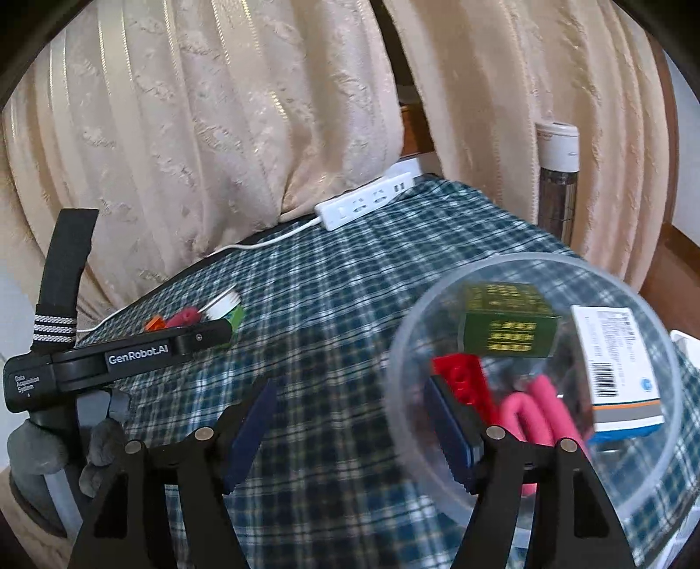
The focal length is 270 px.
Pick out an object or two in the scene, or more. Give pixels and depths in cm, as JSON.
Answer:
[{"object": "bowl", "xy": [525, 262], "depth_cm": 20.2}]

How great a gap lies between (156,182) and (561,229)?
89.8 centimetres

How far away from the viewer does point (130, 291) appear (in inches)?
20.77

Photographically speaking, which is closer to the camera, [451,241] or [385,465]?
[385,465]

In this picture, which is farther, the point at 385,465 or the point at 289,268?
the point at 289,268

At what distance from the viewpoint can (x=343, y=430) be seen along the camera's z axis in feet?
0.58

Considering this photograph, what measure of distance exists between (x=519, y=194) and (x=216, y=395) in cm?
58.8

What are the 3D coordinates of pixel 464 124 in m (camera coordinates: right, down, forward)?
(0.227, -0.369, 0.415)

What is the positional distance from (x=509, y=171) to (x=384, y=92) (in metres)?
0.27

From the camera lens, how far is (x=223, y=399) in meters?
0.23

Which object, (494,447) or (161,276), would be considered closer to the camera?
(494,447)

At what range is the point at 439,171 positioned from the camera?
509 millimetres

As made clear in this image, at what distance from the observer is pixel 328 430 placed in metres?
0.18

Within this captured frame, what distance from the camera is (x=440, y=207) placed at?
14.97 inches

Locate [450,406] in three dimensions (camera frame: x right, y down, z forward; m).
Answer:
(0.035, 0.035, 0.087)

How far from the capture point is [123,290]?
520mm

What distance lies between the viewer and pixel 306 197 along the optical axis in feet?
1.53

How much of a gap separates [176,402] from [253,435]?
229mm
